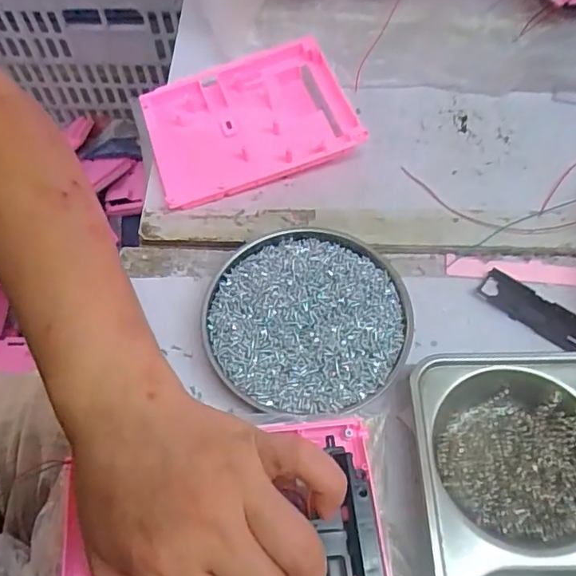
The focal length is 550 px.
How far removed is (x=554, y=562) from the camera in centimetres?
28.6

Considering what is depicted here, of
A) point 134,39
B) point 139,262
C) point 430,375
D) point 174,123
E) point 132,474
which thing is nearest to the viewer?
point 132,474

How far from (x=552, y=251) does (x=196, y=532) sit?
12.61 inches

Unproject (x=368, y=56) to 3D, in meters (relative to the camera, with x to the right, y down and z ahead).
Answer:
(0.069, -0.200, 0.477)

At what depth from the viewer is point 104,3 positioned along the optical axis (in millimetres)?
987

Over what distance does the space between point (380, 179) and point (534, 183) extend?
117 mm

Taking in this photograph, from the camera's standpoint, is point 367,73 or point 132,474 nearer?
point 132,474

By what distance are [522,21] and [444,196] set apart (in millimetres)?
194

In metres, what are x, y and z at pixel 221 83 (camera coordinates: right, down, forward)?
(-0.057, -0.174, 0.467)

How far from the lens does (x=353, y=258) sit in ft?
1.262

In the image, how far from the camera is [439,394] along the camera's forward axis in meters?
0.327

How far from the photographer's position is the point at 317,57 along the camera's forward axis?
0.464m

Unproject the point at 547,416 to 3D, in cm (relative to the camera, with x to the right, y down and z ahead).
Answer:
(15.3, 7.6, 32.7)

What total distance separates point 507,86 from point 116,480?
43.7 cm

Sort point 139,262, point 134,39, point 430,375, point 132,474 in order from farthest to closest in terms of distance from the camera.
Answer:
point 134,39 > point 139,262 > point 430,375 > point 132,474

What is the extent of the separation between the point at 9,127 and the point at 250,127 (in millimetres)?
192

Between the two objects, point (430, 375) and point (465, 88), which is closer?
point (430, 375)

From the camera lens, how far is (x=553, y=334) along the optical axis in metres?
0.376

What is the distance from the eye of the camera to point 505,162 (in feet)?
1.455

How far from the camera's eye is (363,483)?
0.284 metres

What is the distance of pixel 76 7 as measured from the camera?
3.310 ft

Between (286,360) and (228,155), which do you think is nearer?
(286,360)

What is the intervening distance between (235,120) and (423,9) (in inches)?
7.65
